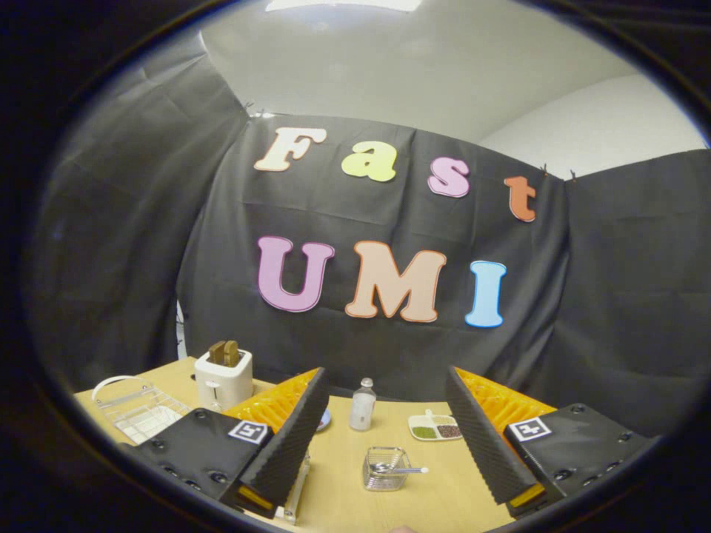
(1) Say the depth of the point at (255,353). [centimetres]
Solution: Somewhere near 89.1 cm.
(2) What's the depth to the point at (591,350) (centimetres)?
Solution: Its depth is about 60.1 cm.
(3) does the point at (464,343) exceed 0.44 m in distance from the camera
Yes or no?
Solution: yes
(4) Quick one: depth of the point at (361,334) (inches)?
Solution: The point at (361,334) sits about 35.3 in away.
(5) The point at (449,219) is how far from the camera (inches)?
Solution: It's about 39.0 in away.
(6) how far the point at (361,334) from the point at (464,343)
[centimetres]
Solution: Looks like 42.5 cm.
